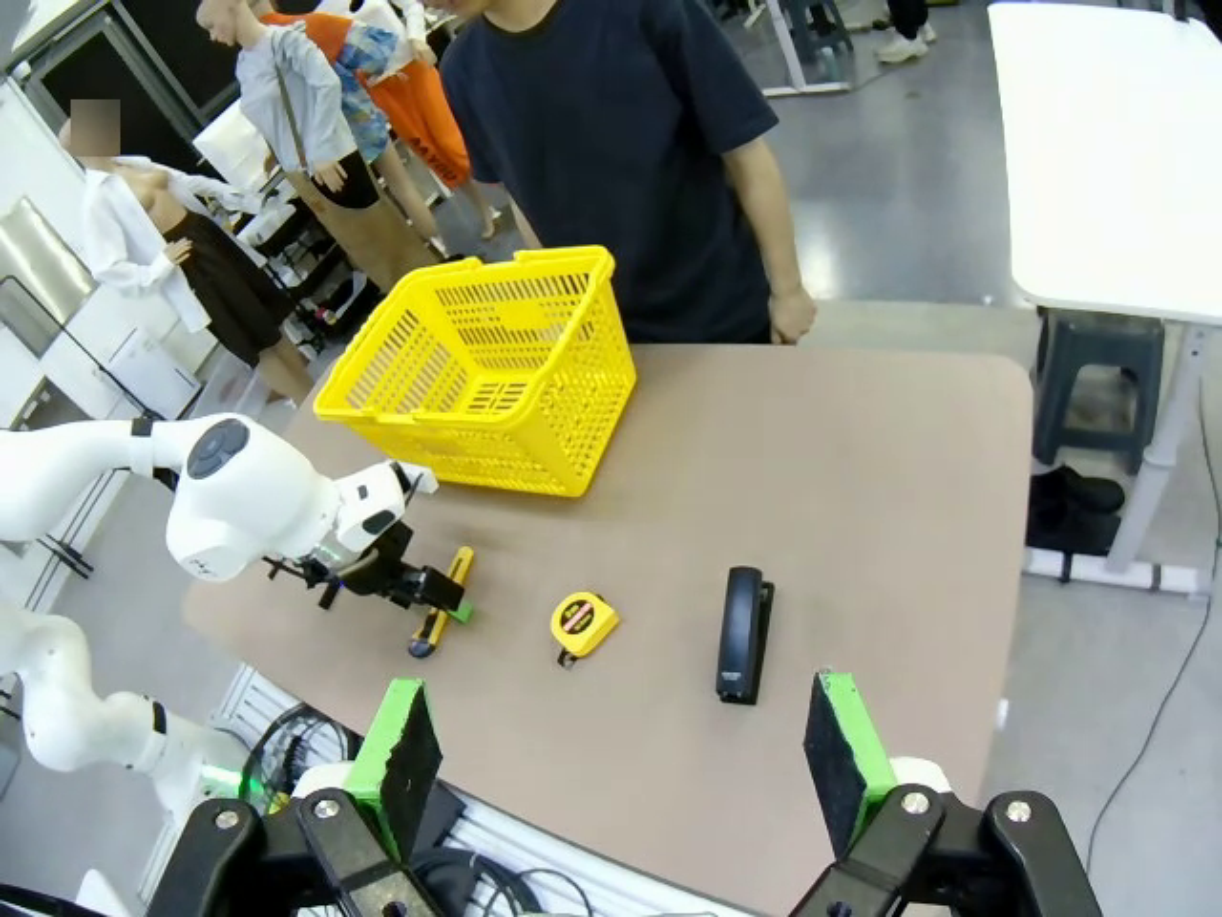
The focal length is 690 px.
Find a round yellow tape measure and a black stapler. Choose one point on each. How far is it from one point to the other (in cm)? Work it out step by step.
Round yellow tape measure: pixel (583, 619), depth ~ 67.8 cm
Black stapler: pixel (743, 637), depth ~ 57.4 cm
Difference across the image ~ 14.1 cm
Depth difference = 67.8 - 57.4 = 10.4 cm
Straight-line distance = sqrt(difference across the image**2 + depth difference**2) = sqrt(14.1**2 + 10.4**2) = 17.5 cm
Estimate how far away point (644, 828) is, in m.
0.55
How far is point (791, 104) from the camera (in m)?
3.00
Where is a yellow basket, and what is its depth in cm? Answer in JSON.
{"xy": [487, 373], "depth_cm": 100.2}
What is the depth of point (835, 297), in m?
2.13
